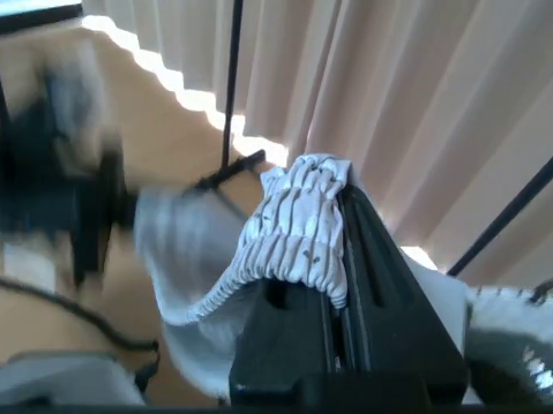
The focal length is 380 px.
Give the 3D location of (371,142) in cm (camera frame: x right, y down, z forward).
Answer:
(25.8, -17.5, 100.7)

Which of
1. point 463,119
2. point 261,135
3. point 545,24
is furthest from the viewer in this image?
point 261,135

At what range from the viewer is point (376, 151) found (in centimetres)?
101.5

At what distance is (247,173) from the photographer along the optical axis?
134.7 centimetres

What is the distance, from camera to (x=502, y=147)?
767 mm

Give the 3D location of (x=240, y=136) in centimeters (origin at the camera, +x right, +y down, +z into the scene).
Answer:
(-13.0, -26.0, 140.2)

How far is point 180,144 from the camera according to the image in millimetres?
1415

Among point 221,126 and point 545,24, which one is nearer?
point 545,24

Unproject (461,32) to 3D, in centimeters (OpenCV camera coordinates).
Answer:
(36.3, -34.3, 71.4)

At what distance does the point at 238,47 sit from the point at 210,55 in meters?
0.21

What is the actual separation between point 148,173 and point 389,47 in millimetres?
877

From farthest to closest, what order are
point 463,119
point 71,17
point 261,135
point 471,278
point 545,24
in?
point 71,17
point 261,135
point 471,278
point 463,119
point 545,24

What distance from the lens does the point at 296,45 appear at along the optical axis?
1.00m

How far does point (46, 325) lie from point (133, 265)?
0.802ft

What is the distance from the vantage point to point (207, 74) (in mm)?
1372

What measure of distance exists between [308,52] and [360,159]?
1.063 feet

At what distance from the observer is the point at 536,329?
2.231 ft

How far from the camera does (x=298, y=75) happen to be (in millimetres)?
1036

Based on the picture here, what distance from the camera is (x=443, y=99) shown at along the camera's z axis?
0.80 meters

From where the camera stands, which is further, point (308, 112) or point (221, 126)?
point (221, 126)

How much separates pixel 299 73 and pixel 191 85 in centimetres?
63.4

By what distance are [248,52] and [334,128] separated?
349 mm

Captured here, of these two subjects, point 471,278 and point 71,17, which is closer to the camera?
point 471,278
